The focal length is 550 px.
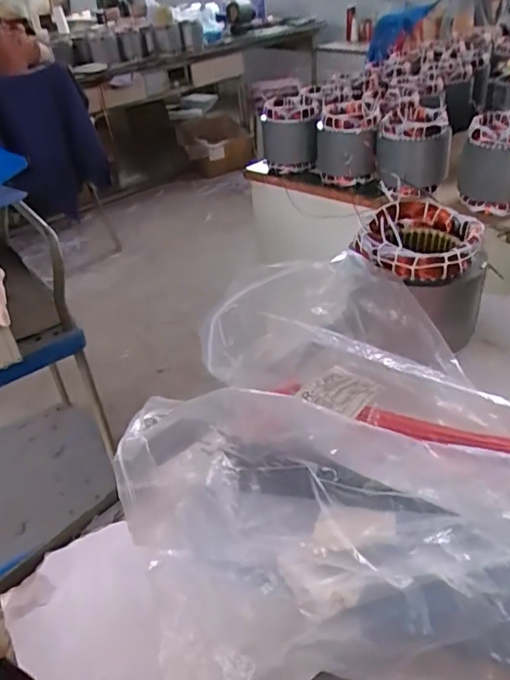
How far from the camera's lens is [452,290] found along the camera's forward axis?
625 mm

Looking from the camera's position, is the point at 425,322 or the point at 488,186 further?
the point at 488,186

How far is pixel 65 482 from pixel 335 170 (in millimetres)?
1114

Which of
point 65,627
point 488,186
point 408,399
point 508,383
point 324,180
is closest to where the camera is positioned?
point 65,627

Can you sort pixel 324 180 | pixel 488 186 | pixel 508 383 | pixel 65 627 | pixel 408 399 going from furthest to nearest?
pixel 324 180 > pixel 488 186 > pixel 508 383 > pixel 408 399 > pixel 65 627

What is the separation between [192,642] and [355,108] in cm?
130.6

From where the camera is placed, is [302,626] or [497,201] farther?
[497,201]

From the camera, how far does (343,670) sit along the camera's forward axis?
0.33m

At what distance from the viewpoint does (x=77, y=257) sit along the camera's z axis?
2656 mm

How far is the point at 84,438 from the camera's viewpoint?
1529 millimetres

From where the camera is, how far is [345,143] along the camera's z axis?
53.21 inches

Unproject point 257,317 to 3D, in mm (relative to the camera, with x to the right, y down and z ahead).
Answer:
(3, -22, 521)

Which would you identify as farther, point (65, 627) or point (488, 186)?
point (488, 186)

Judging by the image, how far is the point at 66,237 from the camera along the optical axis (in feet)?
9.02

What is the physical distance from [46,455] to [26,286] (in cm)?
53.0

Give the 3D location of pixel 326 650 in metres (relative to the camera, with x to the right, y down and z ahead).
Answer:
(0.041, 0.179, 0.315)

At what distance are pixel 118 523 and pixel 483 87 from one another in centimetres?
187.9

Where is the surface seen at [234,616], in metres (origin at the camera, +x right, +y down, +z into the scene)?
(-0.013, 0.173, 0.342)

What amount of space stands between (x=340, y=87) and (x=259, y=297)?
128.1 centimetres

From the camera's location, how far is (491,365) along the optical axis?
67.4cm

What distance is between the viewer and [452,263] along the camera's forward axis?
23.19 inches

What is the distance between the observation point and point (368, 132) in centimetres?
130.6

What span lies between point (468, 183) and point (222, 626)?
1053 millimetres
